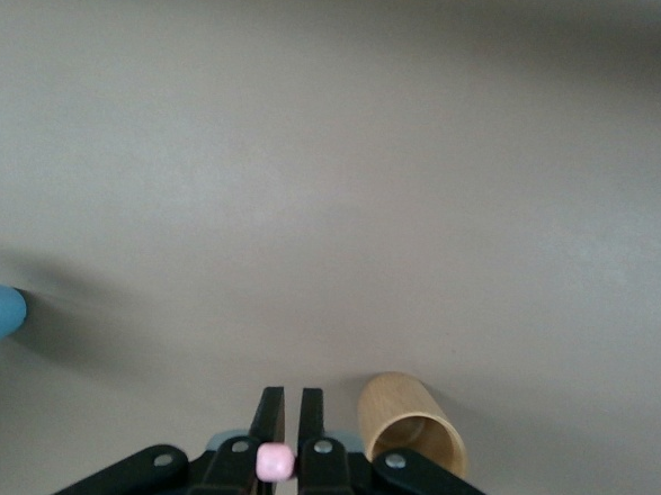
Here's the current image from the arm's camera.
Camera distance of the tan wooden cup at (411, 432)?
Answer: ~17.6 in
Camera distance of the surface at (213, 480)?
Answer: ~3.9 in
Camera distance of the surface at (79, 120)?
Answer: ~19.1 in
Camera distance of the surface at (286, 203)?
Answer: ~18.6 in
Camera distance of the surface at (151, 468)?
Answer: ~4.1 in
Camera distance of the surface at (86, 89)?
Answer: ~19.1 in
